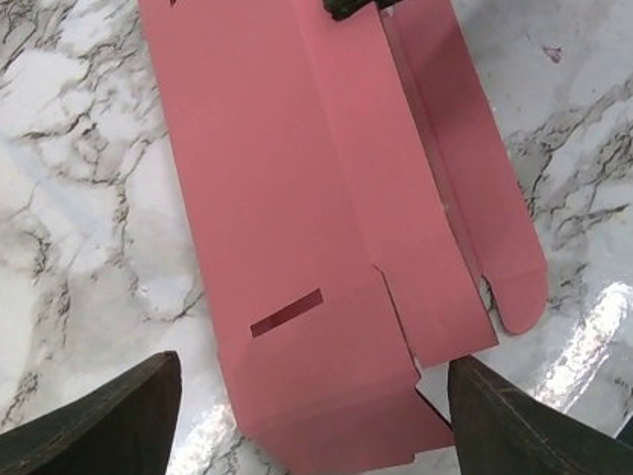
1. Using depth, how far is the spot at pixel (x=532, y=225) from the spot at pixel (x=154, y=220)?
About 143 mm.
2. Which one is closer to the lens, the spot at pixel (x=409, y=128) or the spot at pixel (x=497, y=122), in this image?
The spot at pixel (x=409, y=128) is closer.
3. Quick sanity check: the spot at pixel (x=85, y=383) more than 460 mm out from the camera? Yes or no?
no
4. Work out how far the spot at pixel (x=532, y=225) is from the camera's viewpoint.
I'd estimate 222 mm.
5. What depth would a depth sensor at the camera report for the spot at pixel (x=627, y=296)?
That's 215 mm.
